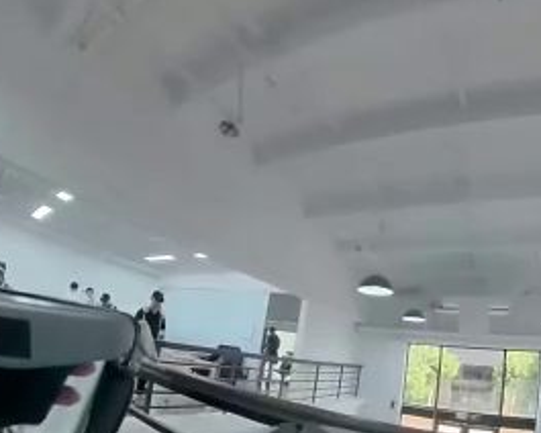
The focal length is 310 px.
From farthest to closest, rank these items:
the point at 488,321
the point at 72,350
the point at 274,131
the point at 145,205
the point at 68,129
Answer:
1. the point at 488,321
2. the point at 274,131
3. the point at 145,205
4. the point at 68,129
5. the point at 72,350

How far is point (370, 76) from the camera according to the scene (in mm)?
2892

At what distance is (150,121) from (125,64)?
0.675m

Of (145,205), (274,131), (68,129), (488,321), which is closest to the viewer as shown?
(68,129)

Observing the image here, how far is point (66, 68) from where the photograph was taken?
271.1 cm

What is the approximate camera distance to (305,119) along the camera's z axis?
12.025ft

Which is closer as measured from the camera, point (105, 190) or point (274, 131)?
point (105, 190)

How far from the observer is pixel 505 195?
3434mm

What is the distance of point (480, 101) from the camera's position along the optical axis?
271.1cm

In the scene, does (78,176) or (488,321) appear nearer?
(78,176)

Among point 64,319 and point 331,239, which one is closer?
point 64,319

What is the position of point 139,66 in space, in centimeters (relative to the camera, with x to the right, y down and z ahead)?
(-141.2, -164.2, 319.0)

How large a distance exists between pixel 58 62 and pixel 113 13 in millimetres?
781

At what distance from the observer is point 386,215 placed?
4.744m

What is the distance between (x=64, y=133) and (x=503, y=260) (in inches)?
255.85

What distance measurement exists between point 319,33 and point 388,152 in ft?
5.806

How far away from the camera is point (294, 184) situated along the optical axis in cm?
491.6

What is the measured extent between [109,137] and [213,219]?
1596 millimetres

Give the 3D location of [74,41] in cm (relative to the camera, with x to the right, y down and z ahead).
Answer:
(-190.1, -174.1, 266.9)

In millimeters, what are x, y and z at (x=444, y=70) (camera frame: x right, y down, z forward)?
(1566, -1424, 2562)

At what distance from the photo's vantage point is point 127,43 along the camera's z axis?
9.520 ft

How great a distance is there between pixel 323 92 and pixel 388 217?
2.422 meters

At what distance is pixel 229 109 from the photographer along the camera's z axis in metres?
3.613
